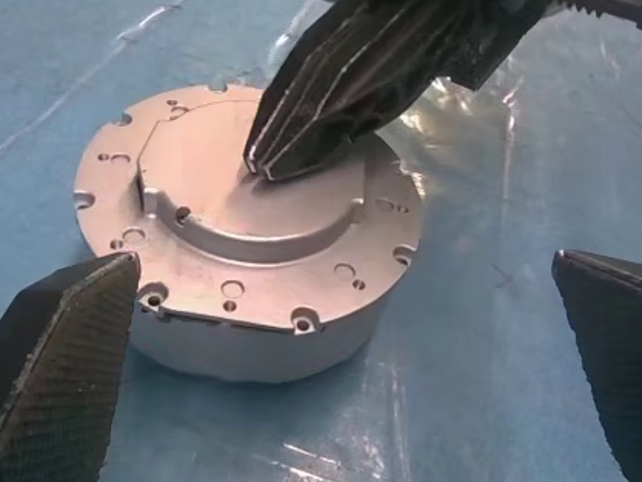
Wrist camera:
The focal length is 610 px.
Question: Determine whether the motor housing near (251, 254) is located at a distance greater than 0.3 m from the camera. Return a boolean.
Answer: False

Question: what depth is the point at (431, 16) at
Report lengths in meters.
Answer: 0.152 m or so.

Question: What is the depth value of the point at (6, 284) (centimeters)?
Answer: 17.4 cm from the camera.

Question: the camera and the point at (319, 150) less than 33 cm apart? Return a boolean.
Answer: True

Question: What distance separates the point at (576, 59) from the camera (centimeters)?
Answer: Roughly 31.5 cm from the viewpoint.

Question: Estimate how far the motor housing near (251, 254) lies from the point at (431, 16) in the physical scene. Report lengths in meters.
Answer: The distance is about 0.075 m.

